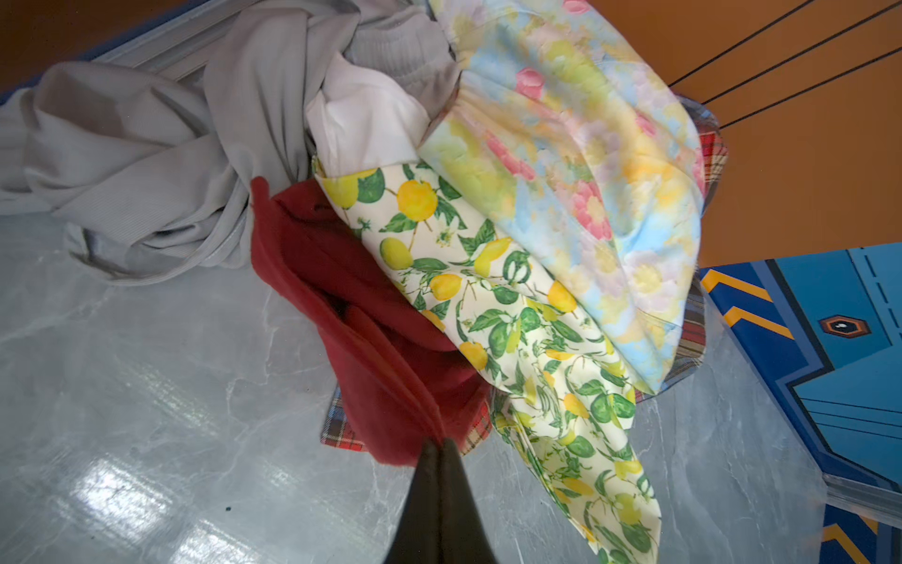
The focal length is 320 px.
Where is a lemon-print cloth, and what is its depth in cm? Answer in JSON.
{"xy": [415, 202], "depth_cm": 17.7}
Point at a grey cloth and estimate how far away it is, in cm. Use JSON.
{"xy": [136, 155], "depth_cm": 16.8}
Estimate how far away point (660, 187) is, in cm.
25.4
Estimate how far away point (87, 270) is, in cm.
18.3
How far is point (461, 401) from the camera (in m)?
0.25
